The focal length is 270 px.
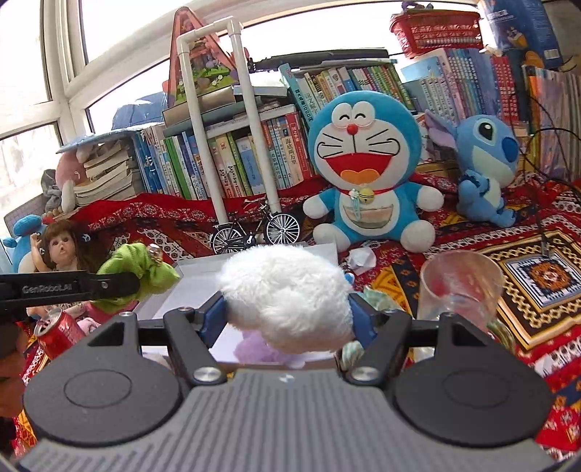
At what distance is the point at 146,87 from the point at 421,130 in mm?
736

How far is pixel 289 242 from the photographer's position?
1.636 feet

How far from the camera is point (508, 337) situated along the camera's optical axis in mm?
134

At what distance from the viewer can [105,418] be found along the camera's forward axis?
0.034 metres

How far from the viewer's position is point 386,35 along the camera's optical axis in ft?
1.685

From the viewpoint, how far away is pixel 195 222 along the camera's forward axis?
0.553 m

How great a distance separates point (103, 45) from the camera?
1.945 feet

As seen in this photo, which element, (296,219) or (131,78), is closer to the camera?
(296,219)

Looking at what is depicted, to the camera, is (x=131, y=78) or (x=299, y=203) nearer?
(x=299, y=203)

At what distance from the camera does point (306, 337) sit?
11.9 cm

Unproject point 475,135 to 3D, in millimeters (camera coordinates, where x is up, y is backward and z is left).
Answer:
(153, -338, -302)

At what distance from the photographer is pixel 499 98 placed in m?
0.402

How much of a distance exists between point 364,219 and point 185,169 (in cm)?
37.2

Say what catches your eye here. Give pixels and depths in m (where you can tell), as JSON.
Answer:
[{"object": "white fluffy ball", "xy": [287, 297], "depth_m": 0.127}, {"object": "clear cup", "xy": [459, 287]}, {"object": "soda can", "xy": [60, 330]}, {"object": "toy bicycle", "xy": [254, 230], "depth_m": 0.519}, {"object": "blue cat plush", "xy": [366, 174], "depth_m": 0.359}]

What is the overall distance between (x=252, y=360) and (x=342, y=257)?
23.4 cm

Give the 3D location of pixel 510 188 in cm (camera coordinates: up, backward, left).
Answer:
(8.4, -39.7, -44.0)

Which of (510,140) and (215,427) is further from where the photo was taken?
(510,140)

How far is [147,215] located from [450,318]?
56.7cm
